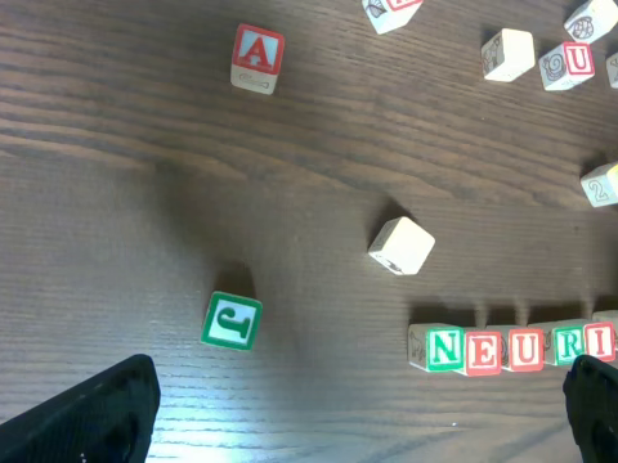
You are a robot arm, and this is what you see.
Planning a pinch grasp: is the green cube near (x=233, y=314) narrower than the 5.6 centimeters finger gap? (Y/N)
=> Y
